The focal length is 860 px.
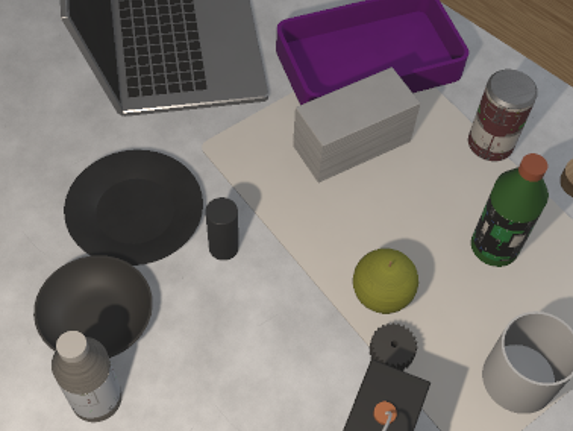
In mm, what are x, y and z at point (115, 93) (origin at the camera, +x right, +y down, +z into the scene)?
(-234, -167, 1191)

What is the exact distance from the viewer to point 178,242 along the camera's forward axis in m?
1.096

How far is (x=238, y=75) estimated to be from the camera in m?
1.249

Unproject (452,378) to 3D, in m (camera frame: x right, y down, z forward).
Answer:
(0.200, 0.197, 1.022)

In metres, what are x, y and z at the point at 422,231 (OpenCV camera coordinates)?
(0.180, 0.021, 1.131)

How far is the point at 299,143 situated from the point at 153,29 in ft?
0.990

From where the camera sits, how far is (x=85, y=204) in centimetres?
112.7

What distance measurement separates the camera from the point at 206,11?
4.309 ft

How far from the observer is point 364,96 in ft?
3.740

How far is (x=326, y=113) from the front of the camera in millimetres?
1123

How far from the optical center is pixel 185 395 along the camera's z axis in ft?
3.289

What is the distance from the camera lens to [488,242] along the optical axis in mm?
1070

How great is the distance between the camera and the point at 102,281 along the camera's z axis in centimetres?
106.8
